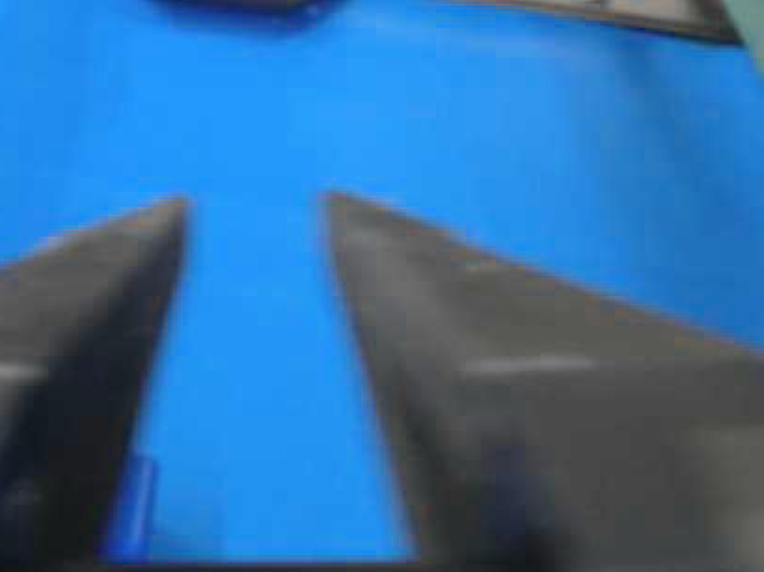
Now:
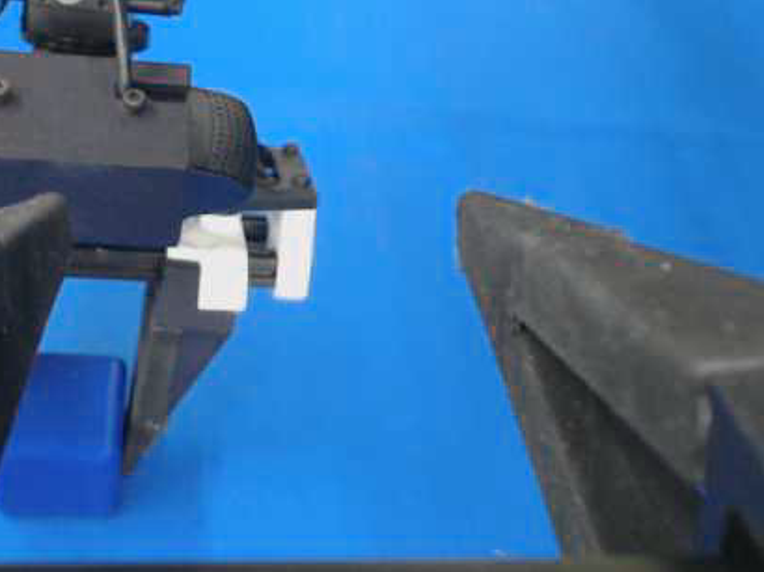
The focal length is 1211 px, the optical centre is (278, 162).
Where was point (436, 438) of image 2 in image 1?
hidden
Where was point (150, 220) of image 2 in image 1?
moved
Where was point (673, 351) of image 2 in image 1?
on the gripper
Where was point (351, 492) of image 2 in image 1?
out of view
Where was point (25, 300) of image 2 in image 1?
on the gripper
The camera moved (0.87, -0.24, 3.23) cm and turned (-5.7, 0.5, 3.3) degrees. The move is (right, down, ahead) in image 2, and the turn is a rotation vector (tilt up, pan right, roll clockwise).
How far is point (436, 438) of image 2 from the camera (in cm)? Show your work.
Match in image 1: hidden, so can't triangulate
Estimated depth ≈ 44.9 cm
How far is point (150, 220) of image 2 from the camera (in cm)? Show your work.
Match in image 1: it moved, so can't triangulate
Estimated depth ≈ 29.7 cm
